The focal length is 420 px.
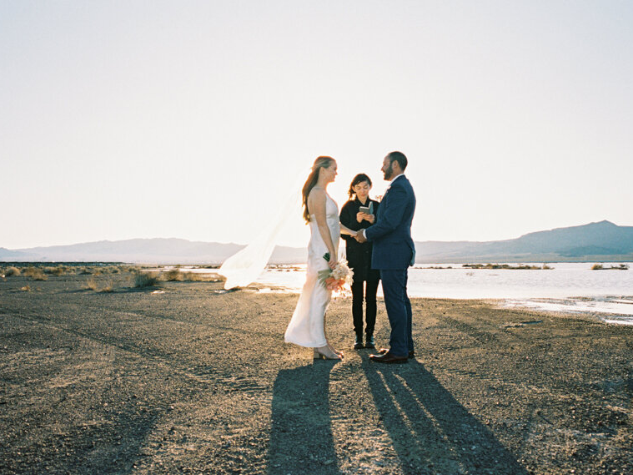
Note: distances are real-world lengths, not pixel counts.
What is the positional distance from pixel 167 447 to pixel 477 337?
539 cm

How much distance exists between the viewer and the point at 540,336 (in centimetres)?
680

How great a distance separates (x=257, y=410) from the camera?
356 centimetres

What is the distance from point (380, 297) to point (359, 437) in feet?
35.4

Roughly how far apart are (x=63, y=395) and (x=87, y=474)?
1.85m

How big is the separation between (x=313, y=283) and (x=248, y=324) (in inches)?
130

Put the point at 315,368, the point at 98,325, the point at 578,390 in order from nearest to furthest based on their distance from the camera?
the point at 578,390, the point at 315,368, the point at 98,325

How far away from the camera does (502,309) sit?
10.7m

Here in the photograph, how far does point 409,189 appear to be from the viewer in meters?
5.30

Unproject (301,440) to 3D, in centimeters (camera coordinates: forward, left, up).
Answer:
(293, 10, -141)

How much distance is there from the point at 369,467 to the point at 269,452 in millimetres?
664

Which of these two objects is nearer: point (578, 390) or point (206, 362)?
point (578, 390)

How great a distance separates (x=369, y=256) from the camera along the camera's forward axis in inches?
248

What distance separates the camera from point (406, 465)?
2.54 metres

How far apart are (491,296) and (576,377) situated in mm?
11421

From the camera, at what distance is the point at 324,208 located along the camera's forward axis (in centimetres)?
555

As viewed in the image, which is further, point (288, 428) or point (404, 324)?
point (404, 324)

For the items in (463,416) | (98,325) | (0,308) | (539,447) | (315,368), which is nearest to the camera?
(539,447)

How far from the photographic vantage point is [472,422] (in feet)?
10.6

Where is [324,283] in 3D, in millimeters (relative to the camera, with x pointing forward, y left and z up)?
(5694, -115, -624)

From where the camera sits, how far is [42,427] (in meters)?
3.20

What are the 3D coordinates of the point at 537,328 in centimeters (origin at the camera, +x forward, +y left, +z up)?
(763, -404, -167)

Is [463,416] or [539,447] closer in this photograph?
[539,447]
